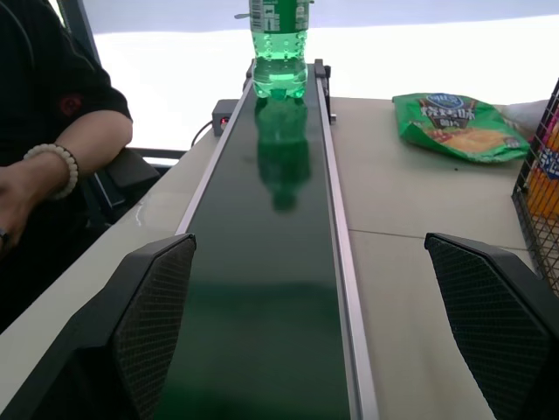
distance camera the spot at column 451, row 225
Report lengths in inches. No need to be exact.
about 12 inches
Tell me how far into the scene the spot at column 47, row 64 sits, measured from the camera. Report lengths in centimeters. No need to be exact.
about 51 centimeters
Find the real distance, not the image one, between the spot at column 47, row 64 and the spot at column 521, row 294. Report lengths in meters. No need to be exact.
about 0.63 meters
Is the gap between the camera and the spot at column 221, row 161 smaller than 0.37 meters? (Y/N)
Y
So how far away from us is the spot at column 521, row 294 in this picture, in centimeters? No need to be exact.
about 6 centimeters
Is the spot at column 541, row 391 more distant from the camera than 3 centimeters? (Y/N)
Y
